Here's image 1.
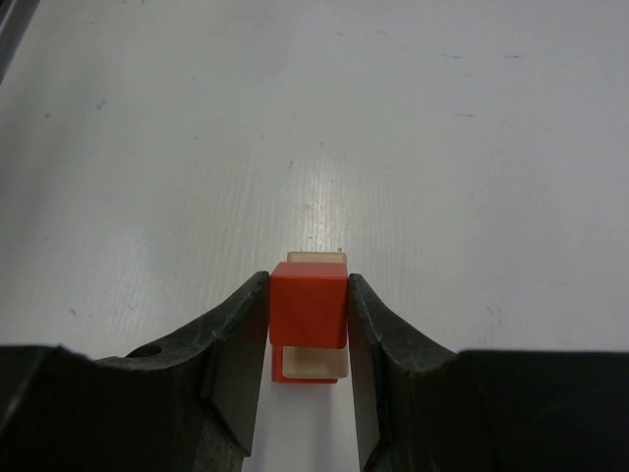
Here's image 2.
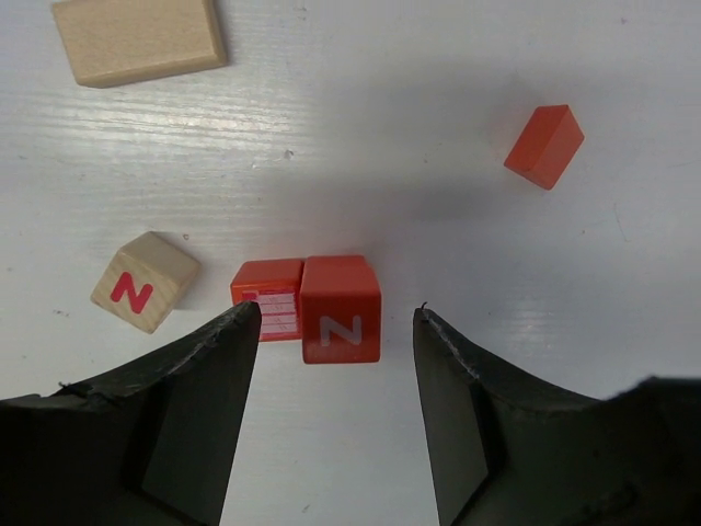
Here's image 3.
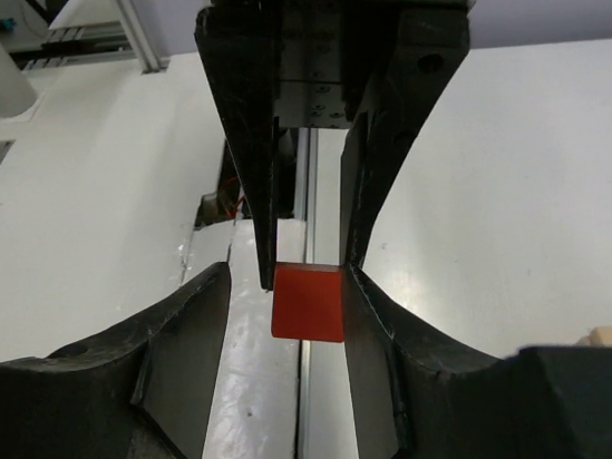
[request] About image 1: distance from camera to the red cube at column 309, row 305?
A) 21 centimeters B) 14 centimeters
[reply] B
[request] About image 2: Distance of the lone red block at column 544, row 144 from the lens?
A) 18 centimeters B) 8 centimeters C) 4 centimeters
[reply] A
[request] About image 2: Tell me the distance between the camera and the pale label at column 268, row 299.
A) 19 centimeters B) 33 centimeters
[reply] A
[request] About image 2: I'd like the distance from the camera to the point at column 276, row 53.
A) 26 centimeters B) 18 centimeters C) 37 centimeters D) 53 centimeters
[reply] B
